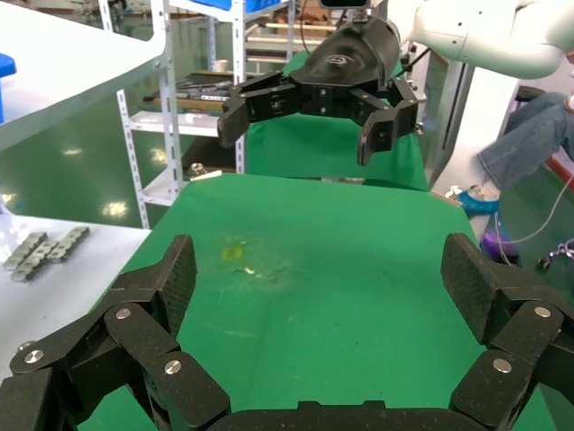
Camera distance of the surface at (322, 324)?

19.3 in

Camera distance of the surface at (262, 337)?

18.5 in

Camera distance of the surface at (182, 403)?

3.0 in

Camera distance of the surface at (30, 128)?

15.3 in

Camera distance of the surface at (13, 299)?

23.5 in

Camera distance of the surface at (433, 197)?

30.9 in

Give the depth of the surface at (17, 171) relative to the camera.

88.7 in

The surface at (433, 197) and the surface at (182, 403): distance?

30.7 in

